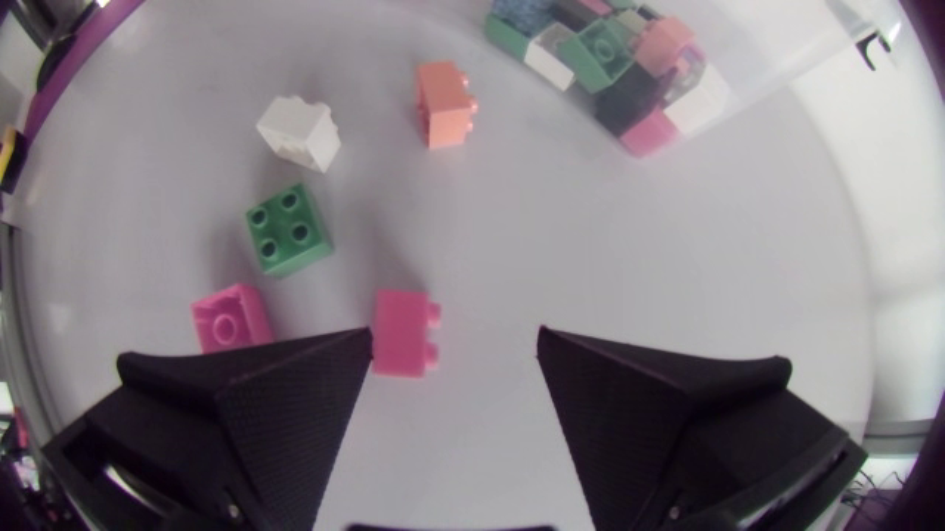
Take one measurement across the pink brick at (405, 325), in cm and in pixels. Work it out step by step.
Actual size: about 3.1 cm
Edge pixels: (403, 377), (408, 290)
Size in pixels = sqrt((408 - 403)^2 + (377 - 290)^2) = 87 px
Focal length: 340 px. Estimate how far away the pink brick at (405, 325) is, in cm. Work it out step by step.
Distance = focal length * actual size / size in pixels = 340 * 3.1 / 87 = 12.1 cm
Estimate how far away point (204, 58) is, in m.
0.170
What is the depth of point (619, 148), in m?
0.179
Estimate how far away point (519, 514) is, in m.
0.128
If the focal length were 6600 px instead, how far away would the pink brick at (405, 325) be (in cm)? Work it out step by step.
Distance = focal length * actual size / size in pixels = 6600 * 3.1 / 87 = 235.2 cm
